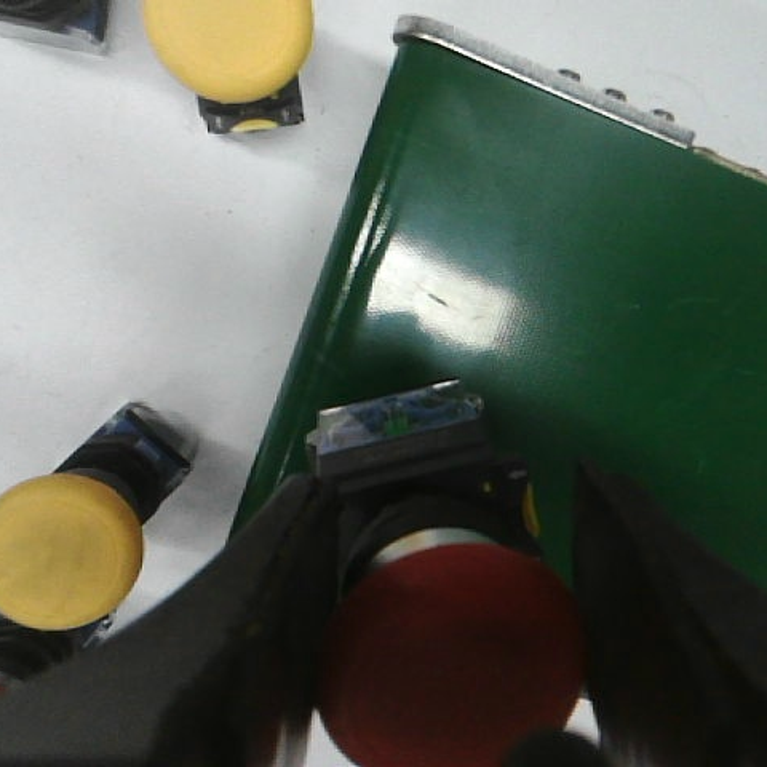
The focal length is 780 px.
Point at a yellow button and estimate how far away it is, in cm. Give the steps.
Position in the image: (58, 542)
Opposite edges: (57, 473), (57, 628)
Size in the image = 628 - 473 = 155 px
Real size ≈ 3.7 cm
Distance from the camera = focal length × real size / size in the image = 780 × 3.7 / 155 = 18.6 cm
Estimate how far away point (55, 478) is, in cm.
18.7
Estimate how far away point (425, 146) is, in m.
0.194
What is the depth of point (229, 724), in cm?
7.2
